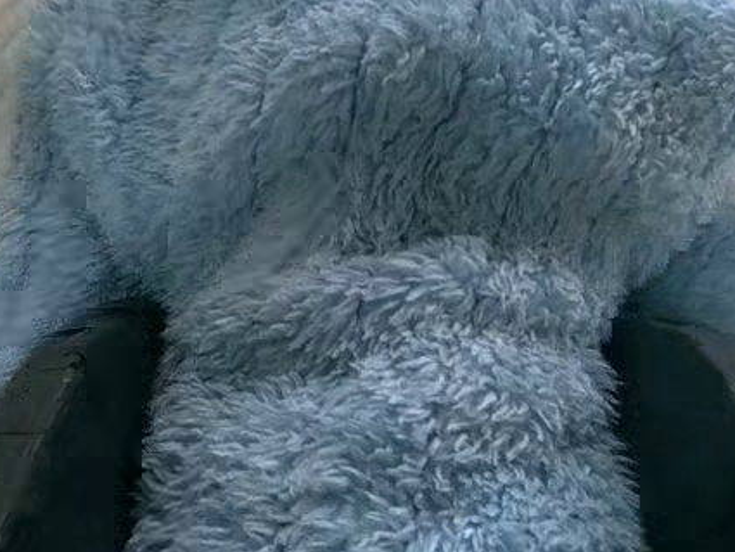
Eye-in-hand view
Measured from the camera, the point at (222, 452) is 7 cm away.
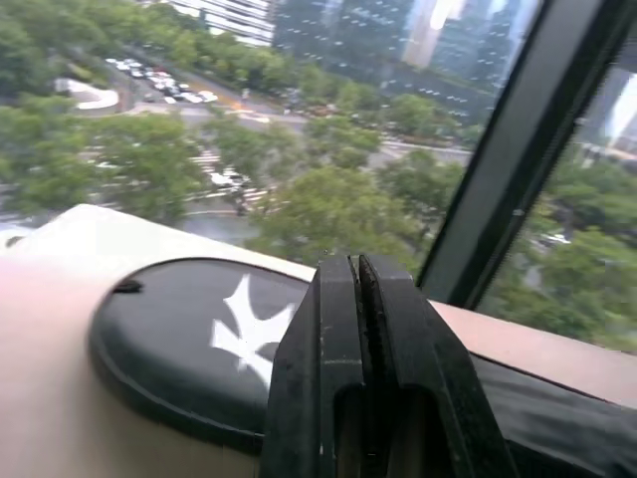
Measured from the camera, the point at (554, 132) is 74 cm away.
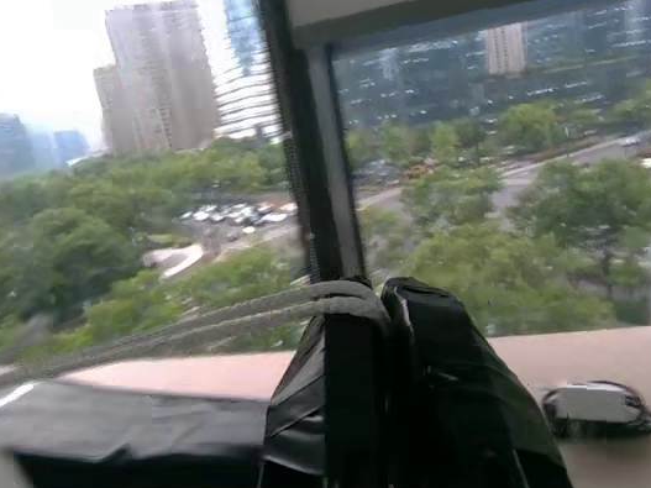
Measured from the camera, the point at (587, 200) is 84 cm away.
